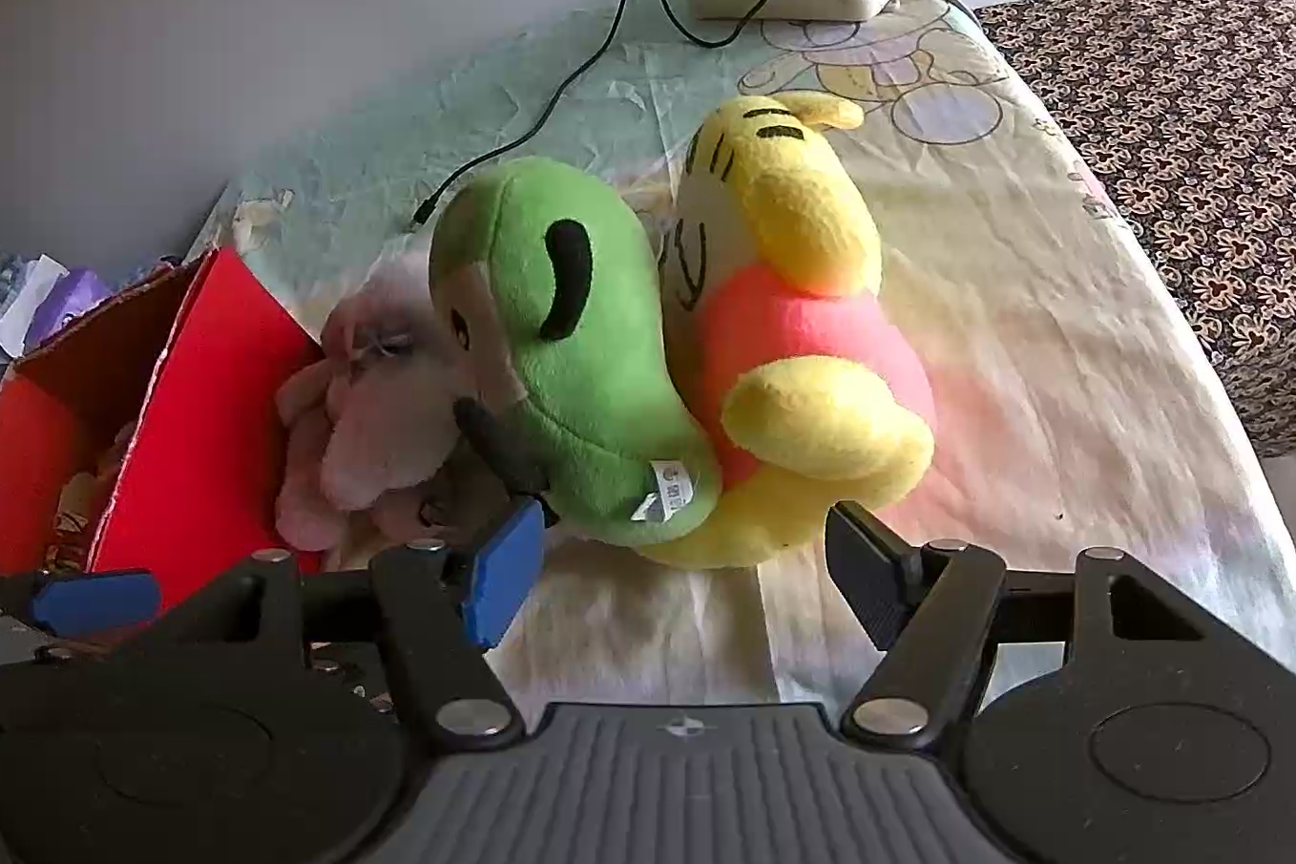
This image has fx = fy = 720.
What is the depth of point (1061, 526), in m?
0.228
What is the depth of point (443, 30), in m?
0.637
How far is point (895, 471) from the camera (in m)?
0.201
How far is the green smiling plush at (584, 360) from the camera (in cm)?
22.2
